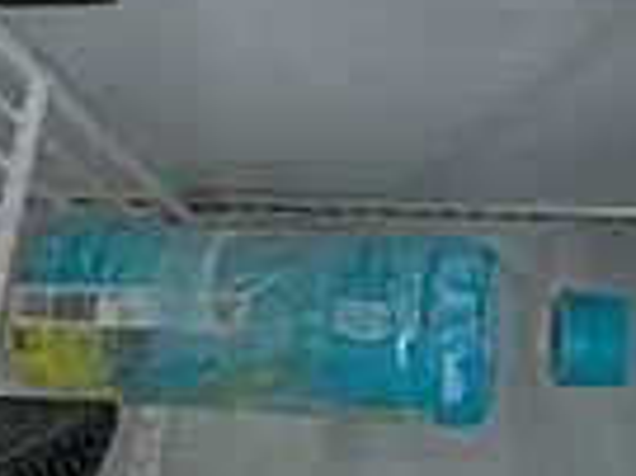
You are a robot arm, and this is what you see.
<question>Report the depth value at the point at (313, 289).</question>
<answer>12.9 inches.</answer>
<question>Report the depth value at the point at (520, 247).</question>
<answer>19.5 inches.</answer>
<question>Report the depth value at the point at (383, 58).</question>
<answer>13.6 inches.</answer>
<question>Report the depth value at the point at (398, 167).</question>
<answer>17.3 inches.</answer>
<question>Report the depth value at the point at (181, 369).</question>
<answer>13.4 inches.</answer>
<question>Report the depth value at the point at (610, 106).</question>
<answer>14.1 inches.</answer>
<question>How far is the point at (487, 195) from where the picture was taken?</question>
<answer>18.2 inches.</answer>
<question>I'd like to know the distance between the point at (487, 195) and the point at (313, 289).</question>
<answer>6.3 inches.</answer>
